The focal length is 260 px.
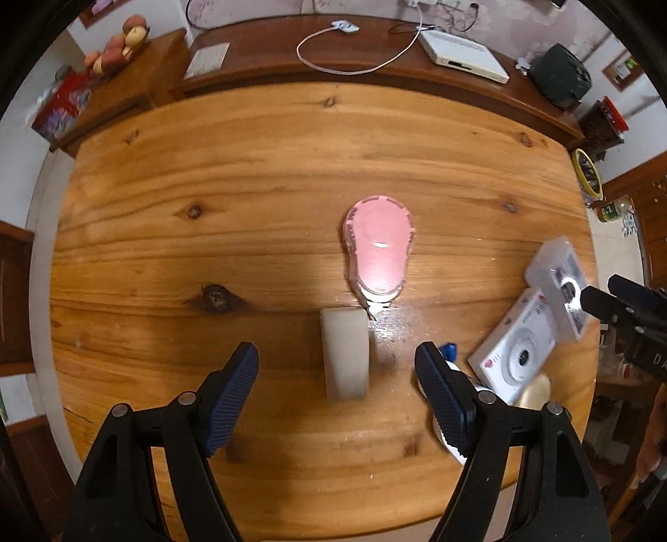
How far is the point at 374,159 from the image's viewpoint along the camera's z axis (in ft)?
0.584

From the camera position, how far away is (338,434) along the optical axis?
153 millimetres

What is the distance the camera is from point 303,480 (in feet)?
0.478

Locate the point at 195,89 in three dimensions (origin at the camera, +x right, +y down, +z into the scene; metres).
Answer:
(-0.419, -0.572, 0.532)

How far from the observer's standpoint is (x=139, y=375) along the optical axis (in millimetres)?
145

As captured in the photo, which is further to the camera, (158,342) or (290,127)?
(290,127)

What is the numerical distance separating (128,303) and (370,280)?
18.2cm

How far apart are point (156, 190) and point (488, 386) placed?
296 millimetres

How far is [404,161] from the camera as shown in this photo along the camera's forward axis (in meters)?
0.180

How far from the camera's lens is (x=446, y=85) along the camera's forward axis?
0.582 m

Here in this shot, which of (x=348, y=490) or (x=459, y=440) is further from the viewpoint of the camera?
(x=348, y=490)

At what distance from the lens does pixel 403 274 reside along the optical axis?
0.154 meters

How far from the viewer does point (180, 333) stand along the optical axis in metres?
0.153

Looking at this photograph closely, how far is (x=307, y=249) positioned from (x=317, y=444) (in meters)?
0.134

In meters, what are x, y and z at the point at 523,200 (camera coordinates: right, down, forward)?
(0.180, -0.074, 0.187)

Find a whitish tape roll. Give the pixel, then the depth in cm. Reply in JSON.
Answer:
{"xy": [347, 355], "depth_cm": 12.1}

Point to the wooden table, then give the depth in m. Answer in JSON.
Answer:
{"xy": [209, 209], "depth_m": 0.164}

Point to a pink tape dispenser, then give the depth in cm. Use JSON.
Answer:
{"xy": [379, 246], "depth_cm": 15.4}

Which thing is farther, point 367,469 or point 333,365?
point 367,469

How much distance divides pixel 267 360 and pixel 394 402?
0.091 metres
